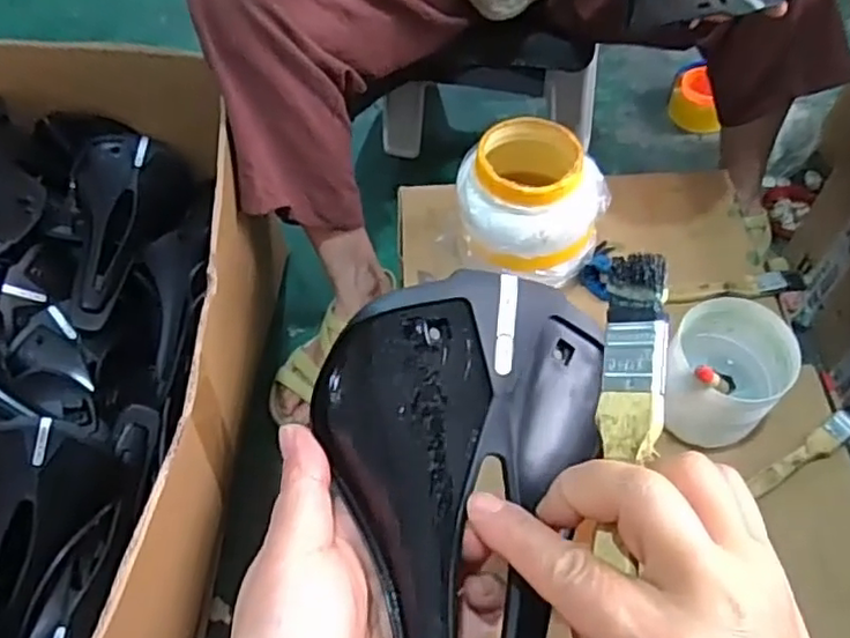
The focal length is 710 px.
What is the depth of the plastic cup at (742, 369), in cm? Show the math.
Opposite edges: (729, 296), (729, 446)
Actual size ≈ 12.4 cm
Apparent size = 446 - 296 = 150 px
Distance = focal length · actual size / apparent size = 710 · 12.4 / 150 = 58.7 cm
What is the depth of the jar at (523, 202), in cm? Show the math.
Opposite edges: (537, 117), (537, 281)
Actual size ≈ 15.1 cm
Apparent size = 281 - 117 = 164 px
Distance = focal length · actual size / apparent size = 710 · 15.1 / 164 = 65.4 cm
